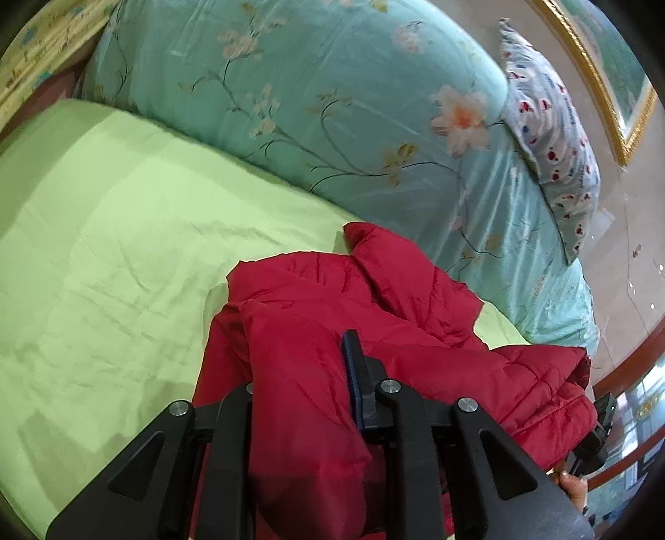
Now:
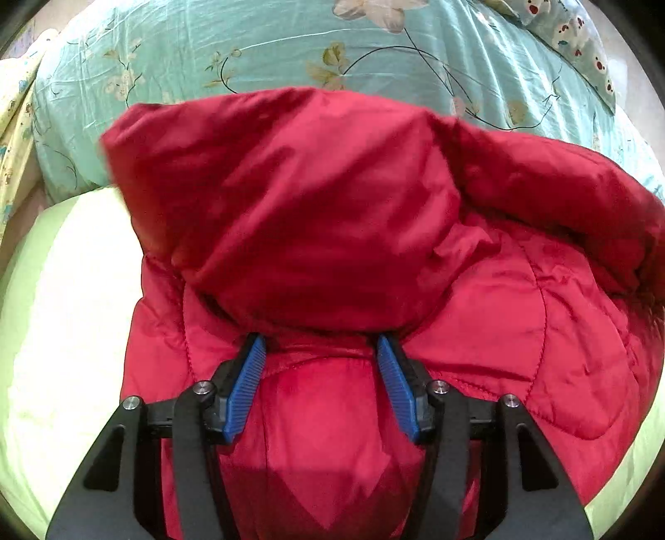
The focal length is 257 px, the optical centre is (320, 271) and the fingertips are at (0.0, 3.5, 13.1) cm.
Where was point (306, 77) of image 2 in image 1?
[379, 153]
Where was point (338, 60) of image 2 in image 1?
[406, 156]
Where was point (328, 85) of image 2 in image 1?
[388, 169]
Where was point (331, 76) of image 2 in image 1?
[394, 163]
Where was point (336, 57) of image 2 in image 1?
[407, 153]
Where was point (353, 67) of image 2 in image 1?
[412, 166]
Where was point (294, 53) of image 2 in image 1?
[383, 132]
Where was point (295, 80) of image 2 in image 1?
[370, 150]
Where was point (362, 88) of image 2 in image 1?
[408, 182]
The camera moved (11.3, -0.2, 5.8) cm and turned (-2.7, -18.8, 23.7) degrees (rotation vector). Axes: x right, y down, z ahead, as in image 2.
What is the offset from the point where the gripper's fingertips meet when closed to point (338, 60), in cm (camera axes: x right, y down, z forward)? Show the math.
Same point in image 1: (406, 156)
Lens distortion: noticeable, but triangulation still works here
Corrected for the turn = (406, 156) rotated by (2.7, 18.8, -23.7) degrees = (445, 74)
Shift in x = 445 - 338 = 107 px
Pixels from centre = 445 - 320 = 125 px
Depth = (focal length × move right - pixels from centre × move ahead) / shift = (257 × 11.3 - 125 × 5.8) / 107 = (2904.1 - 725) / 107 = 2179.1 / 107 = 20.4 cm
Right of the camera ≈ 1.9 cm
Down from the camera ≈ -22.5 cm
From the fingertips = (right, down, depth) - fingertips = (1.9, -22.5, 20.4) - (0.0, 3.5, 13.1) = (1.9, -26.0, 7.3) cm
If I closed now, would that point be between the fingertips? no
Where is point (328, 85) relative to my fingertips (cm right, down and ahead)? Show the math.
Same point in image 1: (388, 169)
Lens distortion: noticeable, but triangulation still works here
Corrected for the turn = (388, 169) rotated by (2.7, 18.8, -23.7) degrees = (430, 100)
Shift in x = 430 - 328 = 102 px
Pixels from centre = 430 - 320 = 110 px
Depth = (focal length × move right - pixels from centre × move ahead) / shift = (257 × 11.3 - 110 × 5.8) / 102 = (2904.1 - 638) / 102 = 2266.1 / 102 = 22.2 cm
Right of the camera ≈ 0.9 cm
Down from the camera ≈ -20.0 cm
From the fingertips = (right, down, depth) - fingertips = (0.9, -20.0, 22.2) - (0.0, 3.5, 13.1) = (0.9, -23.5, 9.1) cm
If I closed now, would that point be between the fingertips? no
